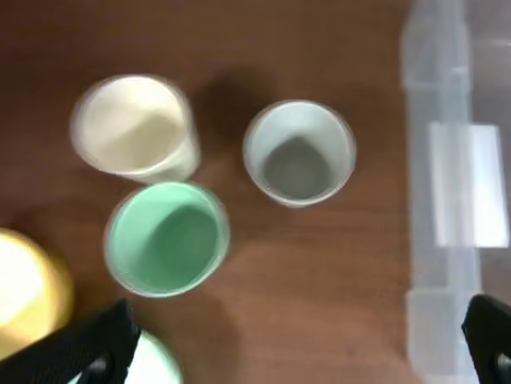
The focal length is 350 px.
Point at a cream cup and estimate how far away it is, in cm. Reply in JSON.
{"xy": [136, 126], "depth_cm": 30.3}
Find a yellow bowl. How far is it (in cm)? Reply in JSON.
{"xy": [6, 293], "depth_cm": 29.8}
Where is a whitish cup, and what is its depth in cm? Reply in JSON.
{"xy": [298, 152], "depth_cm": 33.4}
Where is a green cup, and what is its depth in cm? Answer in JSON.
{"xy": [167, 237], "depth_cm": 30.9}
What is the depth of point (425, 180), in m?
0.34
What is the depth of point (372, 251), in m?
0.33
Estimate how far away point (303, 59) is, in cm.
36.5
